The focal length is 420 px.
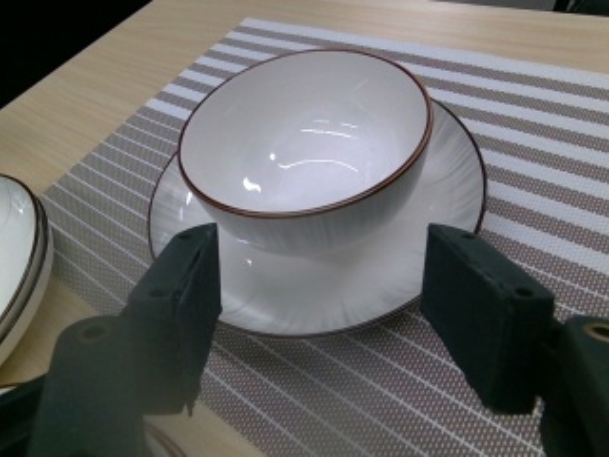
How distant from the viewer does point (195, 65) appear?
15.04 inches

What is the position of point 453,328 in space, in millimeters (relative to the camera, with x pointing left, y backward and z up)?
(-32, -89, -21)

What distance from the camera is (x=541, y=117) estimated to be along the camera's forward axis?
26.4cm

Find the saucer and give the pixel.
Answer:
(444,216)

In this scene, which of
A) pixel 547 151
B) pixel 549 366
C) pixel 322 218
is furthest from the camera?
pixel 547 151

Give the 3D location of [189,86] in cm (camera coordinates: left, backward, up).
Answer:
(10.3, -36.3, 12.6)

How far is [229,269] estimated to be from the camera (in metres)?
0.23

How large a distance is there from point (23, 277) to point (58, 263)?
5.7cm

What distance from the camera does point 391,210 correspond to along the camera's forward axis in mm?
176

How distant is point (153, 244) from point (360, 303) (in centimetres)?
11.1

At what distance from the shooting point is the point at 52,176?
1.060 feet

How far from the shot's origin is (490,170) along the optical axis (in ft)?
0.81

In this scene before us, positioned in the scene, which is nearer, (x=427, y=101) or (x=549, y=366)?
(x=549, y=366)

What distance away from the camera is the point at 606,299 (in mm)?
191

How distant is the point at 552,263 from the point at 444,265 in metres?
0.14

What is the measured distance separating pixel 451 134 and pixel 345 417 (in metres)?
0.16

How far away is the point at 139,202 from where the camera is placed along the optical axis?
284 millimetres

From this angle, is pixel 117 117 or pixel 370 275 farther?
pixel 117 117
